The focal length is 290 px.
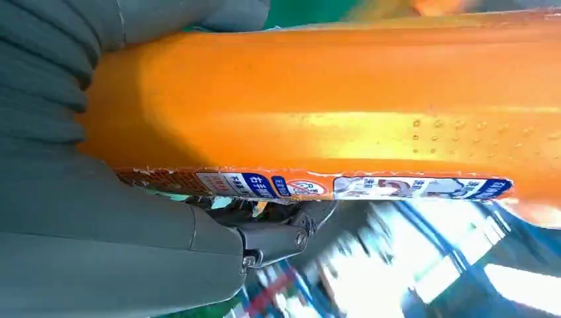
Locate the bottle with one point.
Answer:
(331, 106)

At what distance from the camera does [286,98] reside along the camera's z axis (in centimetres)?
8.3
